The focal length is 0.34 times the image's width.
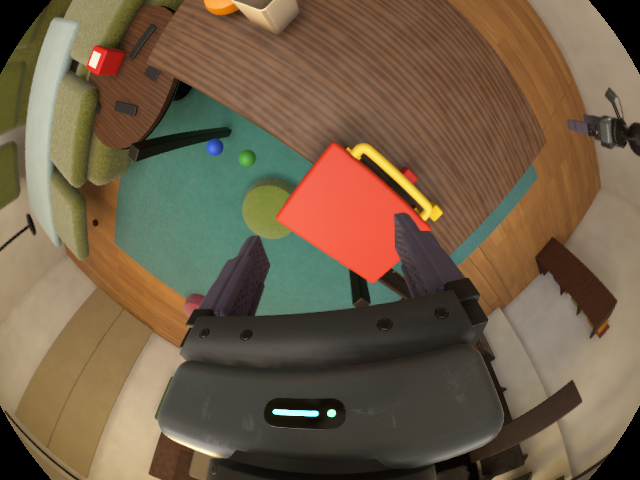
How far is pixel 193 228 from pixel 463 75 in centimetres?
171.0

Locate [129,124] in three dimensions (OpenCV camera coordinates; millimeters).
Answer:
(-846, -513, 600)

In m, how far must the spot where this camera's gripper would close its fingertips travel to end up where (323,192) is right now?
0.24

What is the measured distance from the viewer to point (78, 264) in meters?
1.86

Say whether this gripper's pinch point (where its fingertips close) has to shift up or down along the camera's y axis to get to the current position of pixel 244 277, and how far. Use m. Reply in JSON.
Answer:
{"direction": "down", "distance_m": 0.020}

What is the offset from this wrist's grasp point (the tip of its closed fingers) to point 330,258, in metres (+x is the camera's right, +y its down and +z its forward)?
(0.067, 0.128, 1.352)

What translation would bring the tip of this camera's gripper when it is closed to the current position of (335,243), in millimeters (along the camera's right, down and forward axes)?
(25, 6, 275)

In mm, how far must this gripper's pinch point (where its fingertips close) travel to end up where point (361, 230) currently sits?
269

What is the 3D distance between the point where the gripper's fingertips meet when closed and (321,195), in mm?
240

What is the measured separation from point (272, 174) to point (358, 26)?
1.01 m

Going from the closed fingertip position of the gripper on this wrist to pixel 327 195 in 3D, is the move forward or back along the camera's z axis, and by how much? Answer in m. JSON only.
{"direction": "forward", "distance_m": 0.226}

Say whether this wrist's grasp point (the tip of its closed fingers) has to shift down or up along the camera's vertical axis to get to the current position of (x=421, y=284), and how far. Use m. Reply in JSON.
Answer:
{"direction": "down", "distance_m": 0.021}

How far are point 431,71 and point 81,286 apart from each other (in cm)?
428.5

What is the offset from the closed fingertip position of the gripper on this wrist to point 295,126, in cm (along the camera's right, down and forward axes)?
(-5.6, -23.4, 24.9)

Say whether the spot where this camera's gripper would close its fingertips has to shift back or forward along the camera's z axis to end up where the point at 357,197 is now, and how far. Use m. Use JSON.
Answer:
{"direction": "forward", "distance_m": 0.225}

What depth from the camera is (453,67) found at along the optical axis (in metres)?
0.30

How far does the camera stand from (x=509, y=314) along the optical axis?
172.1cm

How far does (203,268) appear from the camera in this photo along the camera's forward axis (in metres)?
1.62

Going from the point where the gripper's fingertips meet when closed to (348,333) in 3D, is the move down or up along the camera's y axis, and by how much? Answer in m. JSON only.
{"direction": "down", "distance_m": 0.026}

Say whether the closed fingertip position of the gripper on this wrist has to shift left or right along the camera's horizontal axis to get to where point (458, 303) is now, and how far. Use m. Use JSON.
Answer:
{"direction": "right", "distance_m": 0.037}
